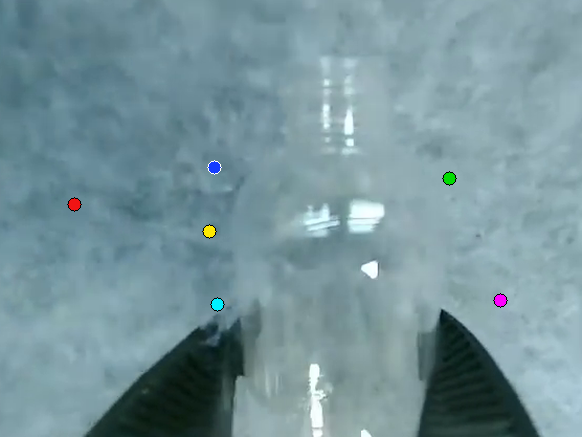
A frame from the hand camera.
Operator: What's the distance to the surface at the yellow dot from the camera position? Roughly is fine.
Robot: Somewhere near 130 millimeters.
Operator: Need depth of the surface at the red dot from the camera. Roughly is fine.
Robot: About 129 millimeters.
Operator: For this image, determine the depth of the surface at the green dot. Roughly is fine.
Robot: Maybe 123 millimeters.
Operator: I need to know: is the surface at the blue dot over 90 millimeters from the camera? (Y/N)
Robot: Y
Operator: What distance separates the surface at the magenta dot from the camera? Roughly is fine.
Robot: It's about 134 millimeters away.
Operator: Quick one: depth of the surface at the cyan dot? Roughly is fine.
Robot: 137 millimeters.
